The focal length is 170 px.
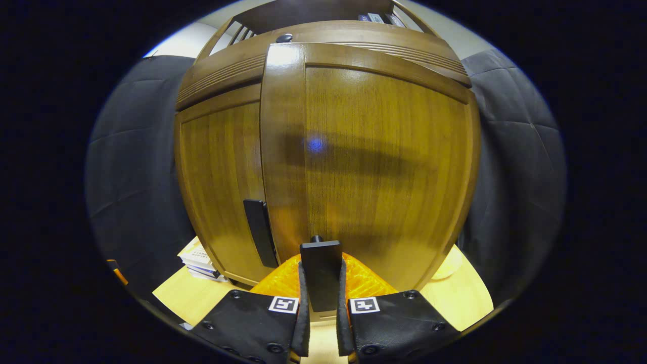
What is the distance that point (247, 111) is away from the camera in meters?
0.182

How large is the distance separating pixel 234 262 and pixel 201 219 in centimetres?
13.6

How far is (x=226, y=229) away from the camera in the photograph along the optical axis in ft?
0.850

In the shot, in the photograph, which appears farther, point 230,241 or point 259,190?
point 230,241

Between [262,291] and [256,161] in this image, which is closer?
[262,291]

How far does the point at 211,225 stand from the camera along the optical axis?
26.4cm

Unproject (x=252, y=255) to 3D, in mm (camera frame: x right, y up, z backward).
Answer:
(-142, -155, -272)

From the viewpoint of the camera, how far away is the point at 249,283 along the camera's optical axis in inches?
12.79

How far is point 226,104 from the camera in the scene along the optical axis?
0.587 ft

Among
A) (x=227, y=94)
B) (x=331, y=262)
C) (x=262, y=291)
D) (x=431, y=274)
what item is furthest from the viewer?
(x=431, y=274)

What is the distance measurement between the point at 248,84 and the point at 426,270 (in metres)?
0.469

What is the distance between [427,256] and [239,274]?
1.429ft

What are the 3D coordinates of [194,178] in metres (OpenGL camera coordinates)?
(-0.244, 0.017, -0.230)

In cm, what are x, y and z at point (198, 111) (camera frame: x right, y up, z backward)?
(-21.7, 14.5, -18.4)

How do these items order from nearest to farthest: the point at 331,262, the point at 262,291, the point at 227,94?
1. the point at 262,291
2. the point at 331,262
3. the point at 227,94

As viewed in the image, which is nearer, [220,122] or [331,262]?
[331,262]

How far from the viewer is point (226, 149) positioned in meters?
0.204

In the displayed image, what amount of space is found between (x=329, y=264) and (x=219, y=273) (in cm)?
51.1

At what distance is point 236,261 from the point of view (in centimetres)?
29.6

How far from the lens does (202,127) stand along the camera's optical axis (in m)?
0.195

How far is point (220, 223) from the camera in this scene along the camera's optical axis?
0.255 m

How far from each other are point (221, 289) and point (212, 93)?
61.4 cm
